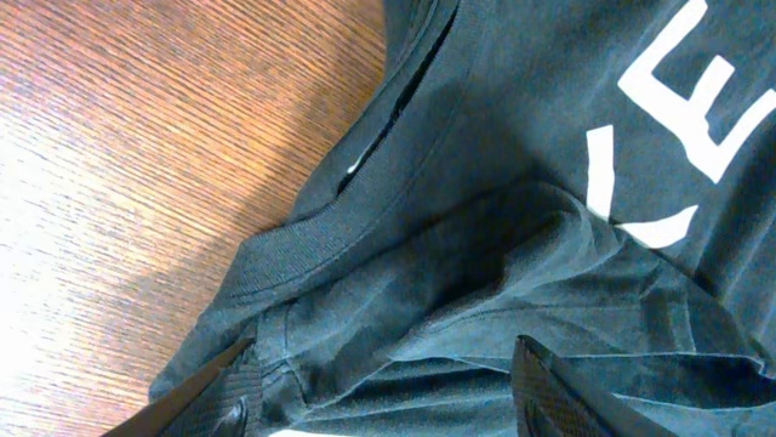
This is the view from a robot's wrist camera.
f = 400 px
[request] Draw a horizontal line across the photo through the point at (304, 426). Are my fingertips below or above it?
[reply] Above.
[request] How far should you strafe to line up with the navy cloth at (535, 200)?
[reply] 2.4 inches right.
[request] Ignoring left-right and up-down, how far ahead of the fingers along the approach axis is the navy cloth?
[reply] 3.2 inches.
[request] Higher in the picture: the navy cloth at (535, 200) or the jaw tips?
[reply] The navy cloth at (535, 200).
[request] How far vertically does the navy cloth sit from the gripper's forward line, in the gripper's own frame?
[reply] 0.3 inches up.
